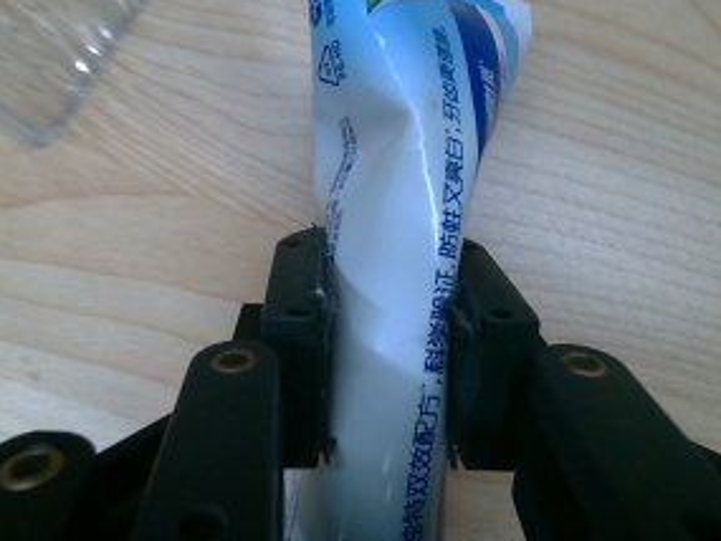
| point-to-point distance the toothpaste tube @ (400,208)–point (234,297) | 6.4 cm |
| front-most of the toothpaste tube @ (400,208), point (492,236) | The toothpaste tube @ (400,208) |
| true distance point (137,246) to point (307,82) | 5.9 cm |
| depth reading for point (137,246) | 13.1 cm |
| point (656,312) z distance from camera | 13.0 cm |
